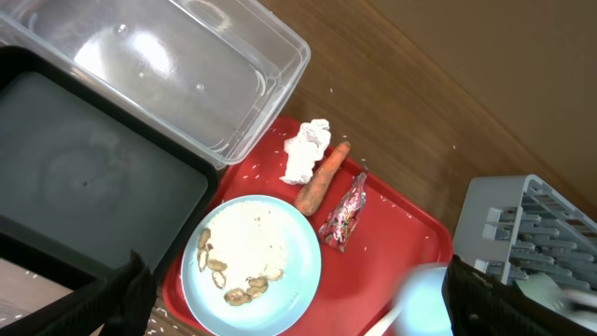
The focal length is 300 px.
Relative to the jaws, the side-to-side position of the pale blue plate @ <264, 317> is 4.6 cm left.
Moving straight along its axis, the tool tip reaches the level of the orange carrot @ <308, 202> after 28.6 cm.
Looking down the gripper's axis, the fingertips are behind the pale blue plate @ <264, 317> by 20.2 cm.
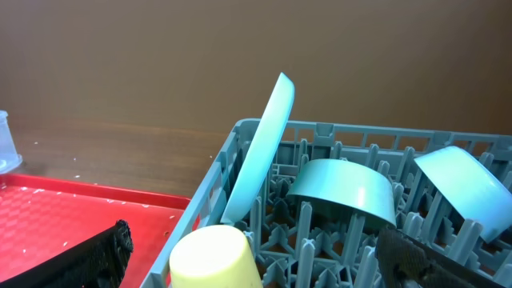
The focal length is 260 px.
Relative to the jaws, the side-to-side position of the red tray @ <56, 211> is 29.1 cm left.
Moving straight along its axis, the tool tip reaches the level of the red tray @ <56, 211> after 22.7 cm.
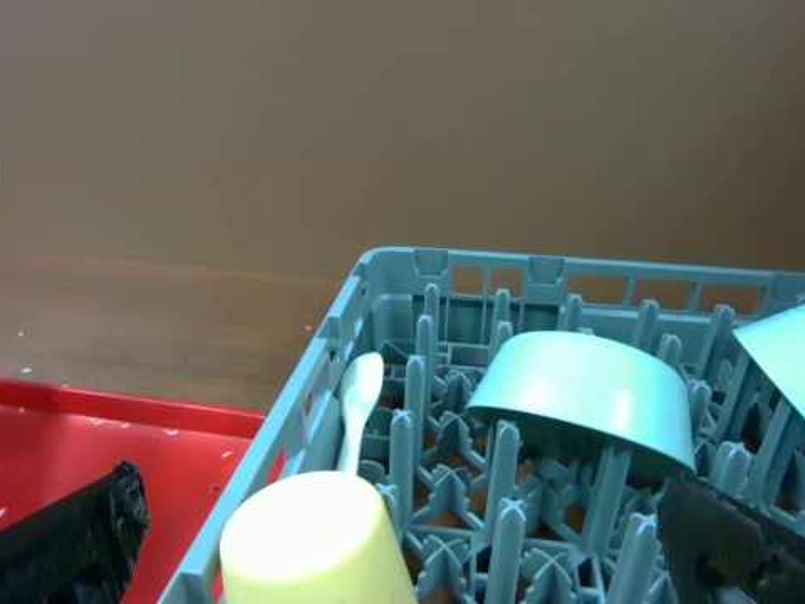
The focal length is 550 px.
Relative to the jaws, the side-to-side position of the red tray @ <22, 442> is 26.8 cm left.
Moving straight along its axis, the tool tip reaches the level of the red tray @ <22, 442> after 22.8 cm.
